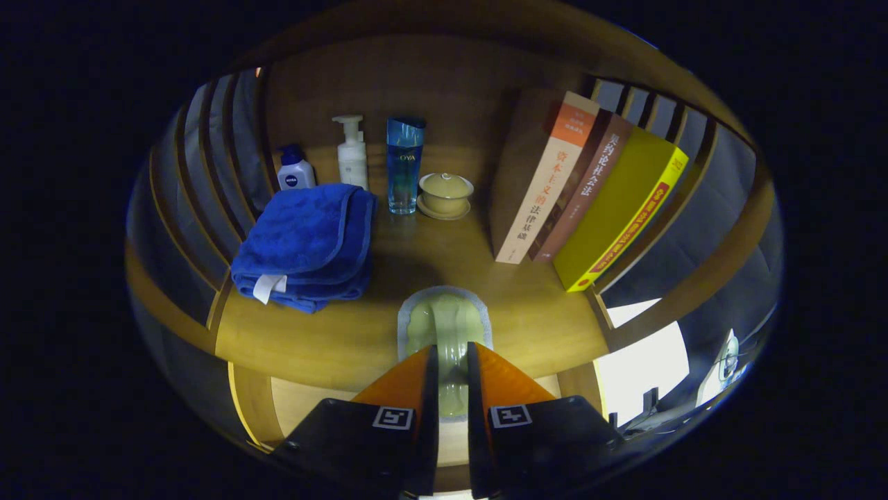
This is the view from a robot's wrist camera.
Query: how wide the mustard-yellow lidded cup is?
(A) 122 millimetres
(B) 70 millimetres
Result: B
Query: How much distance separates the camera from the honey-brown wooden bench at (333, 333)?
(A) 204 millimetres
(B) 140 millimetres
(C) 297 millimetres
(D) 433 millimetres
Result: A
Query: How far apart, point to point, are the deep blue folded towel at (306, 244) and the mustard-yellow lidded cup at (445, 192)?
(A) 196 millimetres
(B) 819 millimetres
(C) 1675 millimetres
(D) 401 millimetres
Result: A
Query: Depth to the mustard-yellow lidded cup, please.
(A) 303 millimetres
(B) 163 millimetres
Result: A
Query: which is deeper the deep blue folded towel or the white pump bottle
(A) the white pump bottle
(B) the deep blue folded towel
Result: A
